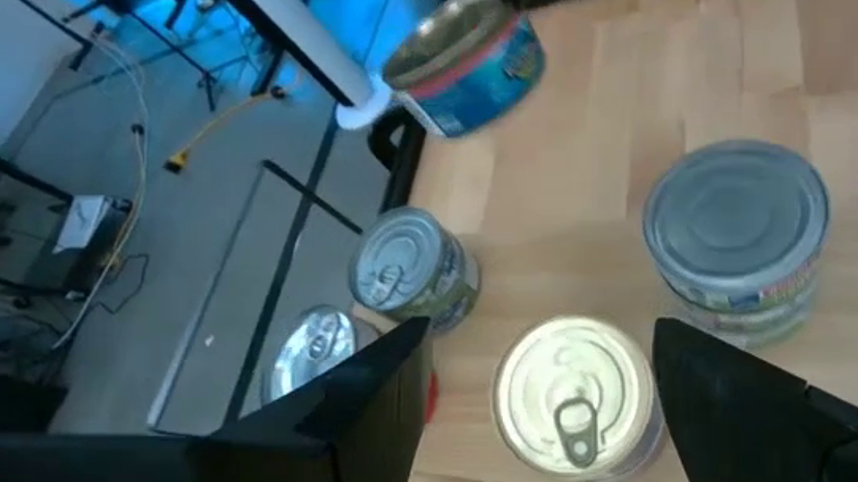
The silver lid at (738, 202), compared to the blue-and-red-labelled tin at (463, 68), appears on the right side in the image.
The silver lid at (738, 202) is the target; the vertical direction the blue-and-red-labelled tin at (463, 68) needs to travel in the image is down.
